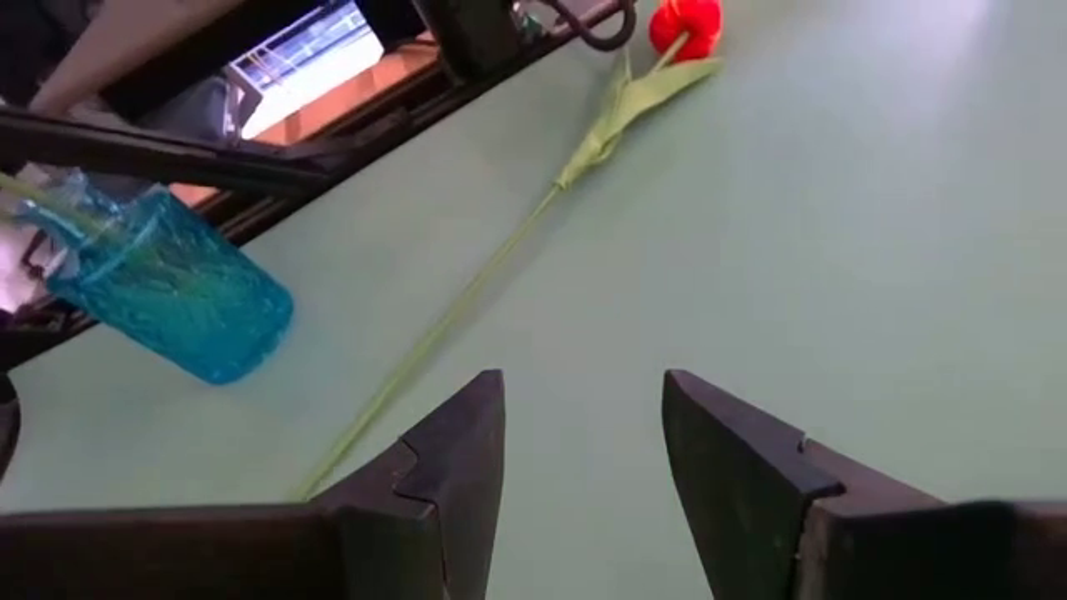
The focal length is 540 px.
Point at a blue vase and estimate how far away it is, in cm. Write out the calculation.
Position in the image: (175, 285)
Opposite edges: (102, 322), (178, 198)
Span in pixels = sqrt((178 - 102)**2 + (322 - 198)**2) = 145 px
Actual span ~ 6.2 cm
Distance from the camera = focal length * actual span / span in pixels = 540 * 6.2 / 145 = 23.1 cm
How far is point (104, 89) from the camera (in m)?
0.579
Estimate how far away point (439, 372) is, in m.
0.222
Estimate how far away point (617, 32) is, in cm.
29.4
